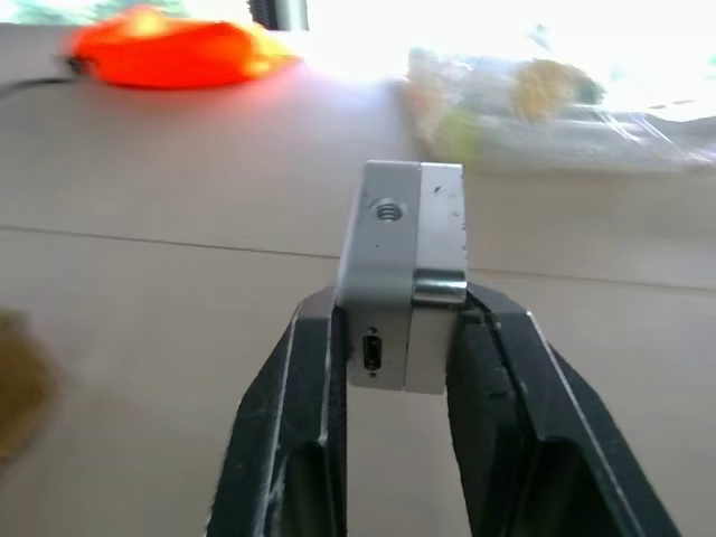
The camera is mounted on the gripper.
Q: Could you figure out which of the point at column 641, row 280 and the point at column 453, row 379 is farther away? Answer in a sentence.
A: Depth comparison of the point at column 641, row 280 and the point at column 453, row 379: the farther is the point at column 641, row 280.
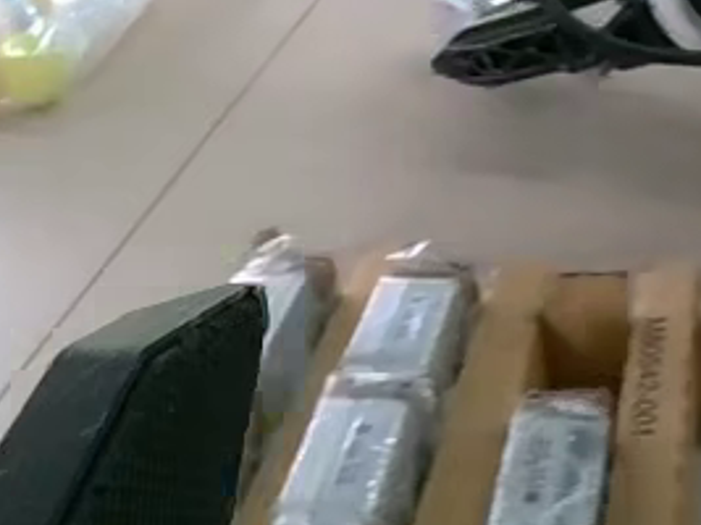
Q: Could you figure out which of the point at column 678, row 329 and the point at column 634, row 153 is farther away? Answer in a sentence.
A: Depth comparison of the point at column 678, row 329 and the point at column 634, row 153: the farther is the point at column 634, row 153.
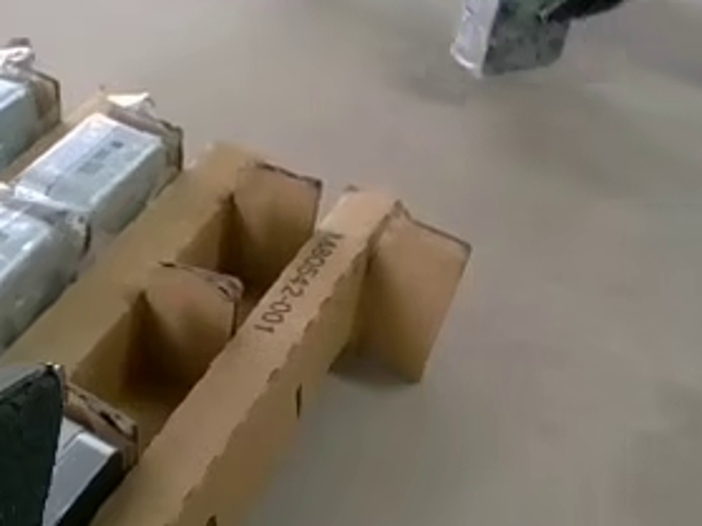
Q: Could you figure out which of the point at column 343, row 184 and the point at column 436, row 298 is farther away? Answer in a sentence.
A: Depth comparison of the point at column 343, row 184 and the point at column 436, row 298: the farther is the point at column 343, row 184.
